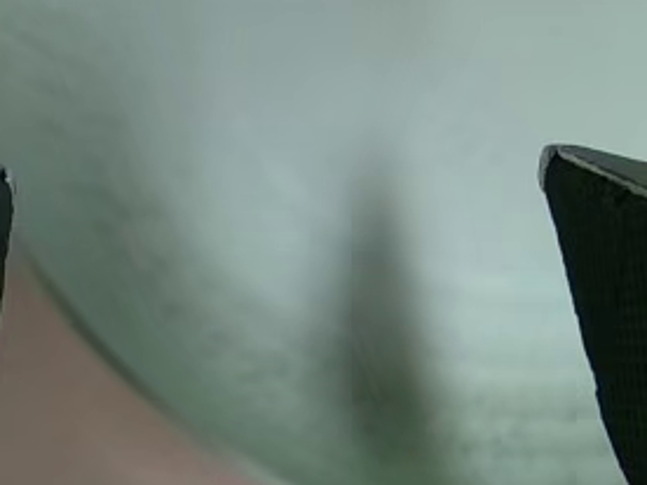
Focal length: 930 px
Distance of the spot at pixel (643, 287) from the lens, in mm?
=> Roughly 87 millimeters.
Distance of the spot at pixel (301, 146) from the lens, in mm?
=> Roughly 144 millimeters.
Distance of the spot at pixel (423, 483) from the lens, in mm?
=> Roughly 133 millimeters.
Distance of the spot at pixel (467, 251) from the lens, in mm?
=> Roughly 147 millimeters.
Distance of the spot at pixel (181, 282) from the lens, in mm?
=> Roughly 132 millimeters.
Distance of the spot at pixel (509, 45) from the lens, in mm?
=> Roughly 157 millimeters.
